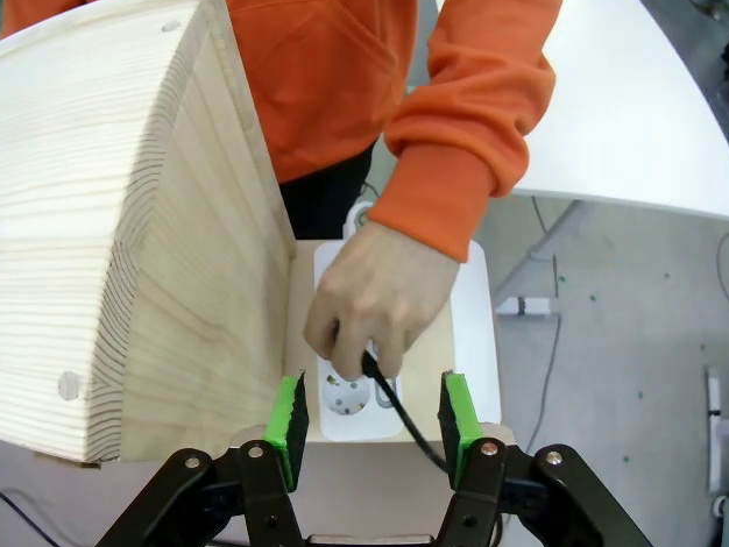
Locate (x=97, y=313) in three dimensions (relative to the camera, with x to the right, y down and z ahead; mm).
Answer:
(-72, 10, 97)

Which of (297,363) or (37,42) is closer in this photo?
(37,42)

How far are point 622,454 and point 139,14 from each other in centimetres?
163.6

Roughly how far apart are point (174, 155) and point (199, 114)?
3.3cm

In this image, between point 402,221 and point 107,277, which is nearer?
point 107,277

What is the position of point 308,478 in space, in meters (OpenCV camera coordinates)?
(-0.057, 0.205, 0.386)

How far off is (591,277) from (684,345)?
20.50 inches

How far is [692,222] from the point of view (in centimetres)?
154.5

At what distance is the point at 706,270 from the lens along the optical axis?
145.9 cm

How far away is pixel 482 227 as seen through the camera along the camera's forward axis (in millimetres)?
1498

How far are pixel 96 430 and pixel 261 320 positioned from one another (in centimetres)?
21.0

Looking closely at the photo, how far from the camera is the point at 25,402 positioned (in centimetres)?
8.7

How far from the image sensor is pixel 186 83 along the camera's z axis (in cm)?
14.3

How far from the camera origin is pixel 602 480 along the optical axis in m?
1.163

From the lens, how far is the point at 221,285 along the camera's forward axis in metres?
0.212

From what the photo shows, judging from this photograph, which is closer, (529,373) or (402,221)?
(402,221)

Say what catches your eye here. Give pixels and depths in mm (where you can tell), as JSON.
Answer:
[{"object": "cable", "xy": [409, 430]}, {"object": "power strip", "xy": [349, 400], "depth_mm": 333}, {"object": "white side table", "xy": [620, 109], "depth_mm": 610}]

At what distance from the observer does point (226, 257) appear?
0.708ft
